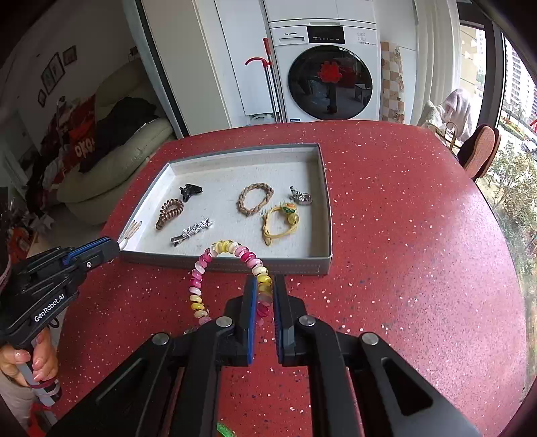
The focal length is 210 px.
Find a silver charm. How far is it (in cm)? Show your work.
Location: (301, 198)
Edges: (291, 193), (312, 203)
Size in the image = sqrt((312 - 291)^2 + (203 - 193)^2) = 23 px
True size: about 3.2 cm
Depth = focal length * true size / size in the image = 210 * 3.2 / 23 = 29.2 cm
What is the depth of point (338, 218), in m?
0.25
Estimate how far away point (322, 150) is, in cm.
35.1
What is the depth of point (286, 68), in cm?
88.3
